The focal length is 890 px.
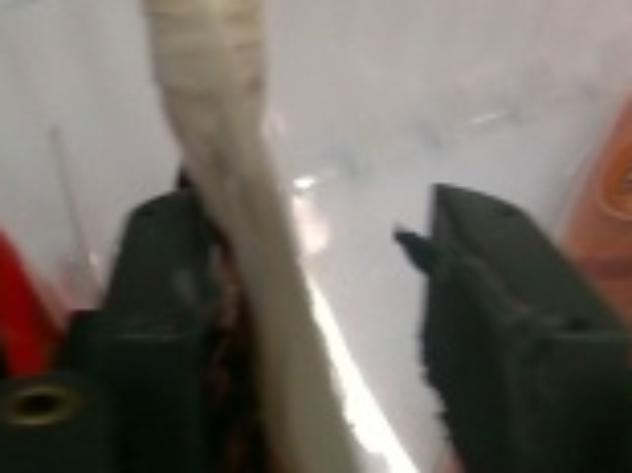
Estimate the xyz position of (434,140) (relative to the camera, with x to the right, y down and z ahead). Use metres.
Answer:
(0.032, -0.027, 0.250)

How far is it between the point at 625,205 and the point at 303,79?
0.259ft

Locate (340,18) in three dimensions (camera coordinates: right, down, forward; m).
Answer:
(0.005, -0.048, 0.196)

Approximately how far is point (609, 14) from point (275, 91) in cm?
9.7

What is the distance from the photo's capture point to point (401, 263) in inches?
9.30

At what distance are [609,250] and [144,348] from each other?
149 mm

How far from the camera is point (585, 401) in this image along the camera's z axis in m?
0.077

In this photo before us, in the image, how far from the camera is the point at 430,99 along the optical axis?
243 mm

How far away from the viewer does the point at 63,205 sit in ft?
0.664

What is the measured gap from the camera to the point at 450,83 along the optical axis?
24.1 cm

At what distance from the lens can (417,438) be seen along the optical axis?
218 millimetres

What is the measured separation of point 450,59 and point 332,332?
7.6 centimetres

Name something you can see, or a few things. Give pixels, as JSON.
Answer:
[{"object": "spouted pouch", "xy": [246, 230]}]

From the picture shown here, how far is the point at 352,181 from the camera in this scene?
24.3cm

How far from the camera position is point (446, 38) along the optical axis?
221 mm
